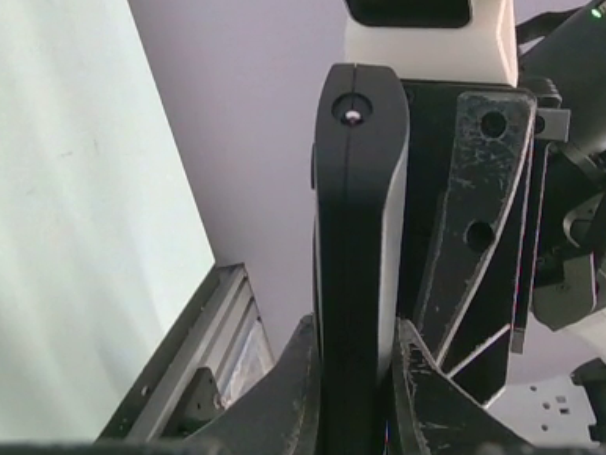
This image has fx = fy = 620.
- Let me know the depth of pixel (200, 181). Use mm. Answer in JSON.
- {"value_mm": 750}
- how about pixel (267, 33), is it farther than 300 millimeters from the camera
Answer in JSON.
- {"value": true}
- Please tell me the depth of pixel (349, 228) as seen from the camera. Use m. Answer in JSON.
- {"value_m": 0.091}
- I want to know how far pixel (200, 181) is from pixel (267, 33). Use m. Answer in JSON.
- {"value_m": 0.190}
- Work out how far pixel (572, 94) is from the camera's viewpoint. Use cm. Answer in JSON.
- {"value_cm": 24.8}
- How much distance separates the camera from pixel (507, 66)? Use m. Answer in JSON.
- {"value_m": 0.198}
